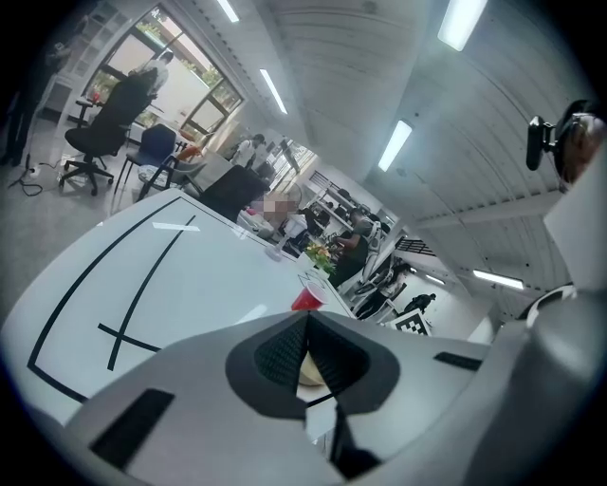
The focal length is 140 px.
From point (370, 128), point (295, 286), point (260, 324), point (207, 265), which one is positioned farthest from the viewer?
point (370, 128)

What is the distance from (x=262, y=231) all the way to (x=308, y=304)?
2466 mm

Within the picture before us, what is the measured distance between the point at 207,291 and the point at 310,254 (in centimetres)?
43.2

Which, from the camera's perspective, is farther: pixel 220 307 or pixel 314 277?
pixel 314 277

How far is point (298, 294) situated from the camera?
0.428 meters

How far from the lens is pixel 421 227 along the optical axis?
3170 mm

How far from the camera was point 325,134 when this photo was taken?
303.6 centimetres

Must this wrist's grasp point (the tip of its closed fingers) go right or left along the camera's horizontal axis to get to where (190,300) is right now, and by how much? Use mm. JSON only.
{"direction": "left", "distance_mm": 181}

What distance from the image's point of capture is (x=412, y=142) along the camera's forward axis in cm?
160.7

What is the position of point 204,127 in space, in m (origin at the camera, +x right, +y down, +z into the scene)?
(-2.615, -2.970, 2.649)

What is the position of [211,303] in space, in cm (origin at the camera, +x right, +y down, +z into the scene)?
(-15.4, 9.9, 19.8)

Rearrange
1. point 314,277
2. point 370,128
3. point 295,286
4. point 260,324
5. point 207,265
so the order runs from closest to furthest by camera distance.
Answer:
1. point 260,324
2. point 207,265
3. point 295,286
4. point 314,277
5. point 370,128

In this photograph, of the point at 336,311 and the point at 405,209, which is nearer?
the point at 336,311

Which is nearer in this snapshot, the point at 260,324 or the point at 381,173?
the point at 260,324

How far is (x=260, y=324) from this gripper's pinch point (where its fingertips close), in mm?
47

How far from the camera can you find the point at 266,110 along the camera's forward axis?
3323 millimetres

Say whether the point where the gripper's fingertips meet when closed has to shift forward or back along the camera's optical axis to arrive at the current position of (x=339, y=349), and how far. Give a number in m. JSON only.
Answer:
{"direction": "back", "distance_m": 0.038}

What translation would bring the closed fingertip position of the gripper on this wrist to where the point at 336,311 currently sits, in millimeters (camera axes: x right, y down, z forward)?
(107, 208, 395)

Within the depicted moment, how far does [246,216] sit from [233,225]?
2234mm

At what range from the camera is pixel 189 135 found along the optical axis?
1829 millimetres

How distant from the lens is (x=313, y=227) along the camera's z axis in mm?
3299

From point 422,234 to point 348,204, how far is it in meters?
2.268

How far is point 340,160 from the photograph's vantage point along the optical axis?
3.723 meters

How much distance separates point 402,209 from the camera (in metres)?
3.452

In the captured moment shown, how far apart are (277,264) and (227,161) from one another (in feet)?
6.183

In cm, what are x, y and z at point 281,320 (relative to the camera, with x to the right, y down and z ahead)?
(-1.6, 5.1, 8.7)

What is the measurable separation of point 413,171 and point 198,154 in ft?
12.138
